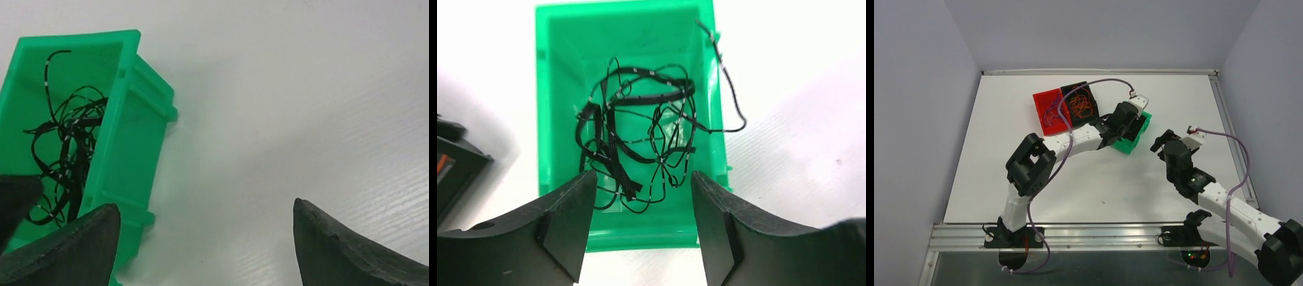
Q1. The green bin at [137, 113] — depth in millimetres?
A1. 273

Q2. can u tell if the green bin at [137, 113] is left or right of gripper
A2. left

